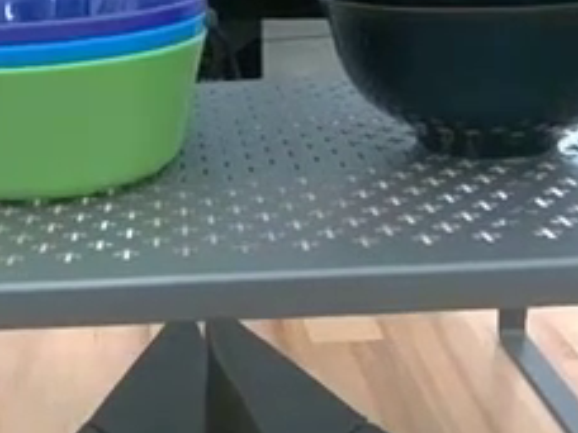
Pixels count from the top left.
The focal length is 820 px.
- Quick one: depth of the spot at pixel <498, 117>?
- 263 millimeters
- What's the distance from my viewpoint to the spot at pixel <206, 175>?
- 280 millimeters
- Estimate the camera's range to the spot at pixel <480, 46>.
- 246 millimeters
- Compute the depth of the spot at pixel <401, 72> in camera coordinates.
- 263 millimeters
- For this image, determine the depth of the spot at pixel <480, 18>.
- 242 millimeters
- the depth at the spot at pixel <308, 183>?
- 271 millimeters
